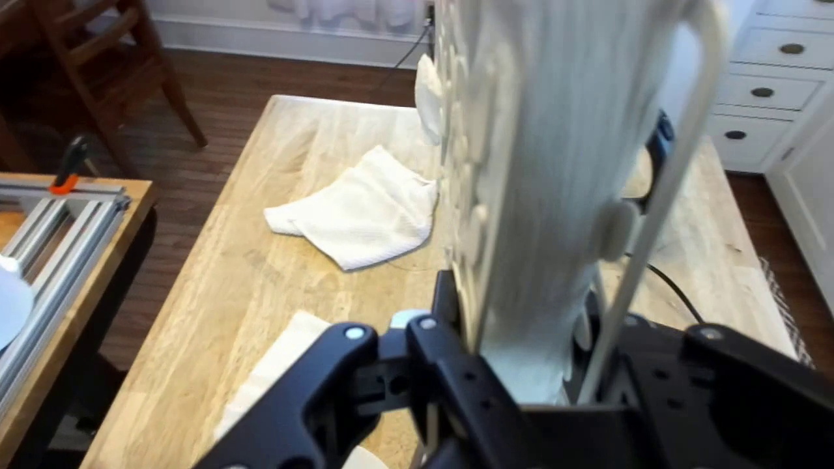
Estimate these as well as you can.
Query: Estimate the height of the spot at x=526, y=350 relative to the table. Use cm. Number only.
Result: 40.4
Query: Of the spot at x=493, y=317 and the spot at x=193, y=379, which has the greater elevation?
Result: spot at x=493, y=317
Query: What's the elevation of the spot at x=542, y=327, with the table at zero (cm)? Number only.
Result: 41.3
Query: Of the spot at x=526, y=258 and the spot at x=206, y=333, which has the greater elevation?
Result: spot at x=526, y=258
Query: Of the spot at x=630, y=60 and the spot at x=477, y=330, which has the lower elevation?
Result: spot at x=477, y=330
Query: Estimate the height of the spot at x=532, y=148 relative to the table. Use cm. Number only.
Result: 46.5
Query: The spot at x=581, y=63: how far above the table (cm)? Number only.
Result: 48.0
